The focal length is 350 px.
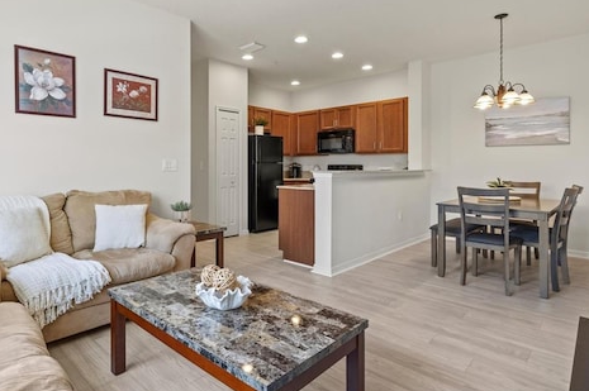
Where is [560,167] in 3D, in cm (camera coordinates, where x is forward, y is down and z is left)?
(478, -37, -332)

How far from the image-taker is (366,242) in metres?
4.36

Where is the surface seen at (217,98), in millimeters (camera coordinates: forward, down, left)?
(5185, -1490, 1188)

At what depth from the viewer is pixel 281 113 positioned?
22.6 ft

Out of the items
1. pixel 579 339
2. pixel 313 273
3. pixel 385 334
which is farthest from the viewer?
pixel 313 273

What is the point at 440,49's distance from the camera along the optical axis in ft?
16.0

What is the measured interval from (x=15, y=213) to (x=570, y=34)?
6.05 m

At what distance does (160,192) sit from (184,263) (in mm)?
1107

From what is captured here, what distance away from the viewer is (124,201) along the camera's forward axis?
3046mm

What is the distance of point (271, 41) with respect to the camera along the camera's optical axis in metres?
4.37

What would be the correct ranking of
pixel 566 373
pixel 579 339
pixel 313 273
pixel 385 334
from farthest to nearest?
1. pixel 313 273
2. pixel 385 334
3. pixel 566 373
4. pixel 579 339

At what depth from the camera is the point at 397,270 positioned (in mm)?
4003

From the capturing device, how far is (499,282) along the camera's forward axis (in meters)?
3.66

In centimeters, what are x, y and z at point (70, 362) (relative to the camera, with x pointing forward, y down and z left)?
(198, 96, 130)

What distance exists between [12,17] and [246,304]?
9.40 ft

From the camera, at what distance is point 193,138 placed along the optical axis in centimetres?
537

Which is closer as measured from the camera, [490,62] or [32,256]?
[32,256]

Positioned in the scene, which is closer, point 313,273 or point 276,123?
point 313,273

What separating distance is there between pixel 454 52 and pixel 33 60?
197 inches

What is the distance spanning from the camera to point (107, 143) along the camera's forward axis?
315 cm

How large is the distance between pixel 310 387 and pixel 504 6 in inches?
153

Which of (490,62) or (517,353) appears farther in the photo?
(490,62)

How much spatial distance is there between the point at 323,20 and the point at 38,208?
10.8 feet
